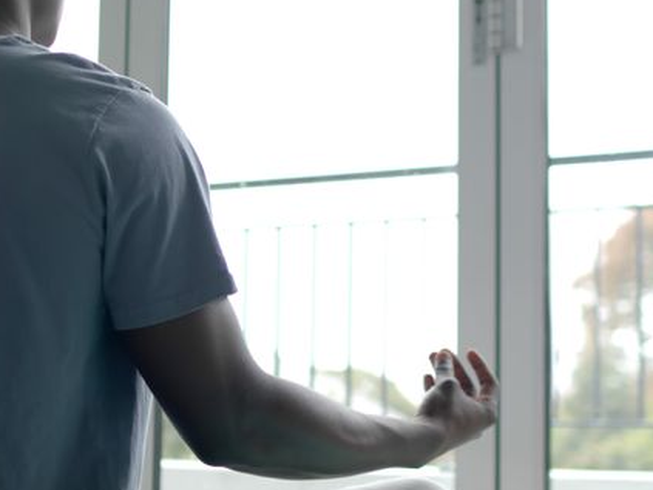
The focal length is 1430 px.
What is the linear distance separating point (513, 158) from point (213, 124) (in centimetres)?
73

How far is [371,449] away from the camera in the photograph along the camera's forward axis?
1322 mm

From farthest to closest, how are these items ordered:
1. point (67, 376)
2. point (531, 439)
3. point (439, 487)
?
point (531, 439) > point (439, 487) > point (67, 376)

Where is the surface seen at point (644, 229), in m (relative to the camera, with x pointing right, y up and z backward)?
(0.61, 0.03, -2.82)

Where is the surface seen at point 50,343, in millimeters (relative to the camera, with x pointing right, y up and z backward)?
(-236, -84, -1206)

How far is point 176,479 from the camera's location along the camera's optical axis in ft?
10.4

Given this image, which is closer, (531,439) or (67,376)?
(67,376)

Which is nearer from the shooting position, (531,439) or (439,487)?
(439,487)

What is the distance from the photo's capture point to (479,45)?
2.86 meters

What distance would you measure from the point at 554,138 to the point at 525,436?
1.89 feet

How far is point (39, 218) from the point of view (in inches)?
47.4

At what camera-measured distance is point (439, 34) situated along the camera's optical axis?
295 cm

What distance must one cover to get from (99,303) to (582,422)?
5.75 feet

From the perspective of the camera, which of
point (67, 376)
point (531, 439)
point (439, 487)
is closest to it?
point (67, 376)

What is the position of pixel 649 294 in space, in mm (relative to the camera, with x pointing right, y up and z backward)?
(638, -99, -2885)

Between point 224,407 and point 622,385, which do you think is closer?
point 224,407

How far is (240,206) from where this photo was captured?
3.19m

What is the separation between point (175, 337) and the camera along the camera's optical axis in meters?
1.21

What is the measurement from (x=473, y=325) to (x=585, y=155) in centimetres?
39

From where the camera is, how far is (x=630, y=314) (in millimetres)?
2853

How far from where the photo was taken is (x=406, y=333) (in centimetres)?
312

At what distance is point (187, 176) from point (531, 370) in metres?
1.59

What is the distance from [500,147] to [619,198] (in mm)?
246
